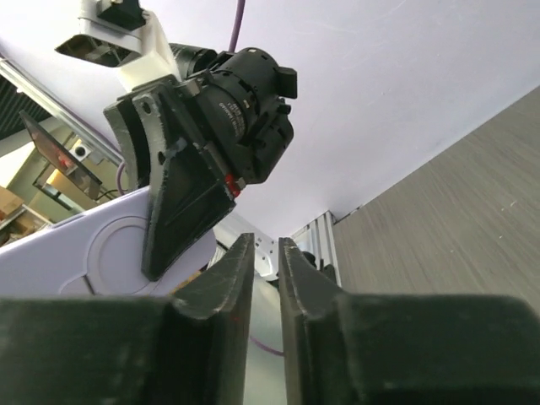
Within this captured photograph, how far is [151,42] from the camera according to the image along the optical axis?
0.689 ft

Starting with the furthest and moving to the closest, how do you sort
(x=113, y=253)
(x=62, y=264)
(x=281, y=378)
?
(x=281, y=378) → (x=113, y=253) → (x=62, y=264)

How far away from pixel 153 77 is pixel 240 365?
7.92 inches

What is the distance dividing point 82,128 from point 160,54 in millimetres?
727

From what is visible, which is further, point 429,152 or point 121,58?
point 429,152

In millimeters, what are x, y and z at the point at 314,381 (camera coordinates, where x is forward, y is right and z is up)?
(54, 7, -29)

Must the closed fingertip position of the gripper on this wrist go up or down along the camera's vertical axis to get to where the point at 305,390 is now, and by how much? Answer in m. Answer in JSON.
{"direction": "down", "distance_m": 0.017}

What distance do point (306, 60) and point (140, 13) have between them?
57.9cm

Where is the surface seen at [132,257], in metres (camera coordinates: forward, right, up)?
(0.214, -0.091, -0.036)

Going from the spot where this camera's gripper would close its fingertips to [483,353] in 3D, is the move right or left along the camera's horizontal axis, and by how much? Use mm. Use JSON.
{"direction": "right", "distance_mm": 22}

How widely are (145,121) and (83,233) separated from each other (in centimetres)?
7.9

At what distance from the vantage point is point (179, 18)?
682mm

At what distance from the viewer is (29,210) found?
3748 mm

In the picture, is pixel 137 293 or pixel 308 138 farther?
pixel 308 138

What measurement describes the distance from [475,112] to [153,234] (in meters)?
0.802

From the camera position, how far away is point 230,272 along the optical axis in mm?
96

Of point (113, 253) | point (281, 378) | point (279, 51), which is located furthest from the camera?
point (279, 51)

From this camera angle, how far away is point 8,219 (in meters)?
3.572

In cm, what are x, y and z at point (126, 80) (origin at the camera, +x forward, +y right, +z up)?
(23.6, -10.4, 8.7)

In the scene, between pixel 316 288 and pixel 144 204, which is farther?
pixel 144 204

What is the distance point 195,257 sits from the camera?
254 mm

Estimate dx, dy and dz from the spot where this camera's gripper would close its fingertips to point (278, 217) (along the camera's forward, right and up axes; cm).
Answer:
(80.3, 2.2, -2.5)

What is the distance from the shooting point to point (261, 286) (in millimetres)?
915

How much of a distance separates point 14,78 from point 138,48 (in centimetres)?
76.8

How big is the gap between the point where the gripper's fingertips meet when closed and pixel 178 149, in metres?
0.105

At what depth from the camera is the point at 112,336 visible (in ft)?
0.102

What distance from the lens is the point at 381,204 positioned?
76.5 cm
